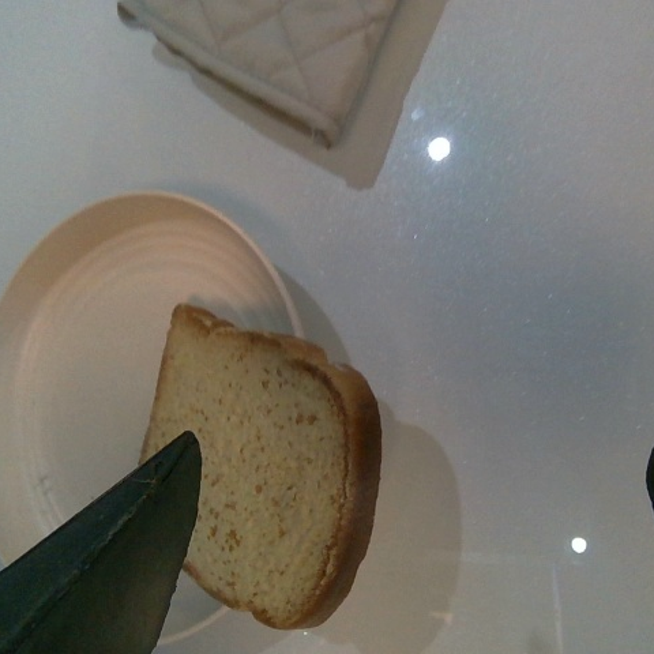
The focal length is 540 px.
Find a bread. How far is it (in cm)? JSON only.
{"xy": [270, 465], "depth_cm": 20.7}
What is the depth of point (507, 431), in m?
0.237
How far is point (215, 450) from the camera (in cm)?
22.9
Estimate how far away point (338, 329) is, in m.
0.270
